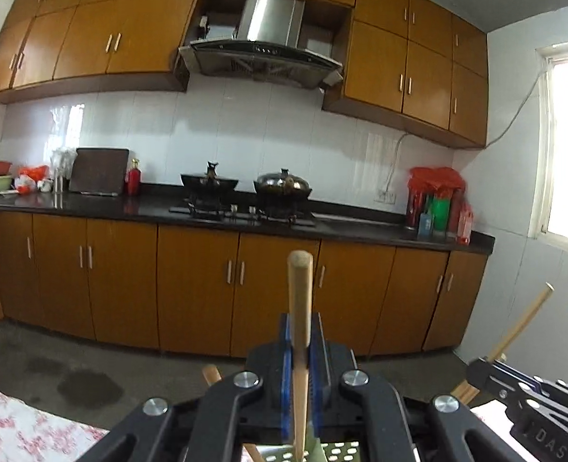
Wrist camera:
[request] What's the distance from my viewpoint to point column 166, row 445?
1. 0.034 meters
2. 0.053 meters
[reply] 2
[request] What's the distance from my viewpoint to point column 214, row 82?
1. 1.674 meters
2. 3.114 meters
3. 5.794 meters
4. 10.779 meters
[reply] 1
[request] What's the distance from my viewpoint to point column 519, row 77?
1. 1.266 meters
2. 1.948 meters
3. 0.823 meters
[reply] 1
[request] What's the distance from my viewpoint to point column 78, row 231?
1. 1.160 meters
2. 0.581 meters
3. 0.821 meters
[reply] 1
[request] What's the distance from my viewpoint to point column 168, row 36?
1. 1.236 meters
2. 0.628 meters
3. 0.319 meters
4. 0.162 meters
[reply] 1
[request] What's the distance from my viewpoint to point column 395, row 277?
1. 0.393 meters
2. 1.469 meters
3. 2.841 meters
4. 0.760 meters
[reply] 2
